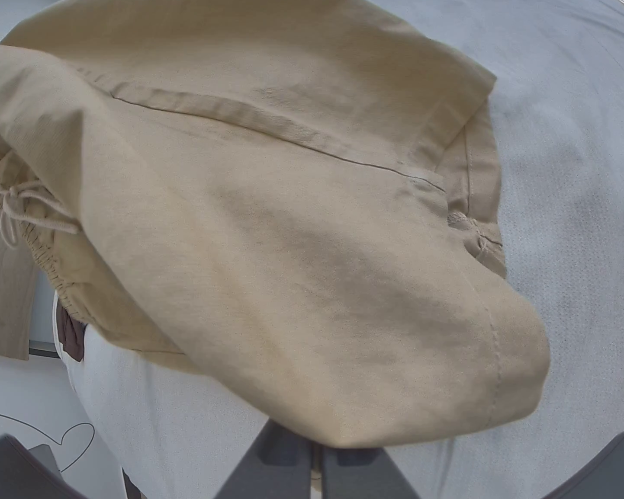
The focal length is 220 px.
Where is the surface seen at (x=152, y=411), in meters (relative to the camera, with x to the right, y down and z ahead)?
(-0.169, 0.167, 0.171)

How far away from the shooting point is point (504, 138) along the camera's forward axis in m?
0.108

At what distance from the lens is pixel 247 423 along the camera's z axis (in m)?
0.127

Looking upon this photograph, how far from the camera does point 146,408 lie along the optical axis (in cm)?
17.6

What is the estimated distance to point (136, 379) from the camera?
0.639ft

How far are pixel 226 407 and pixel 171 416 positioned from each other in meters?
0.082

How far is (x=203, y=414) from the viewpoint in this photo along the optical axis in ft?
0.473

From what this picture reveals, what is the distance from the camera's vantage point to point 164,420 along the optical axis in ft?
0.526

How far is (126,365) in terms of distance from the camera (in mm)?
212

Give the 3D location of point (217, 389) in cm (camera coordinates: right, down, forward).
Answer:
(-7.3, 10.6, 14.6)

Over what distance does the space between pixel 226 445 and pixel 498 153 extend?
280mm

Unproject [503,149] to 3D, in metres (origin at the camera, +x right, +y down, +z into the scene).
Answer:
(0.118, -0.064, 0.107)

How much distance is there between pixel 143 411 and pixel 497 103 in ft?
1.429

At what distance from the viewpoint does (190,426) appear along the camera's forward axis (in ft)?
0.480

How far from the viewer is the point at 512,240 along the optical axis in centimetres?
9.5
